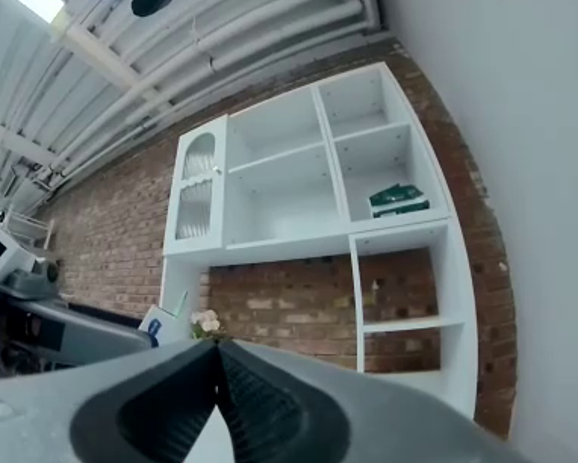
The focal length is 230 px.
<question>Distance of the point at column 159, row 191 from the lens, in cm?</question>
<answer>about 149.8 cm</answer>
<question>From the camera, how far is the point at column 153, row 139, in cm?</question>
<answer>about 176.5 cm</answer>
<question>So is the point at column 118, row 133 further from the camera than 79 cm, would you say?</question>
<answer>yes</answer>
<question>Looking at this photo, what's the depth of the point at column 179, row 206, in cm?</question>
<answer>about 91.3 cm</answer>
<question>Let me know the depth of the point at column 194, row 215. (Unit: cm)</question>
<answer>about 87.7 cm</answer>
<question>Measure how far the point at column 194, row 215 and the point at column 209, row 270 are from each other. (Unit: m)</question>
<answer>about 0.383 m</answer>
